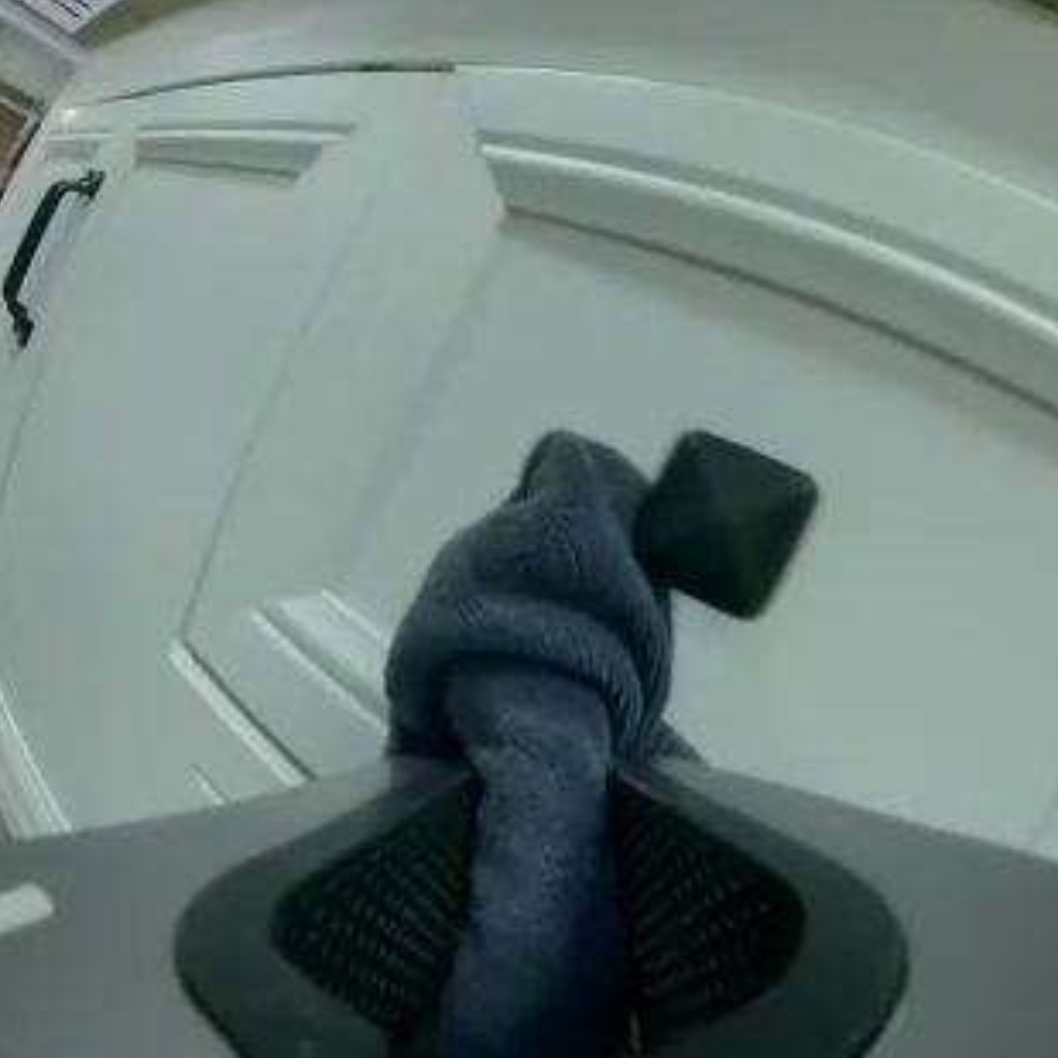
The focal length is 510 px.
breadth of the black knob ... 2.9 cm
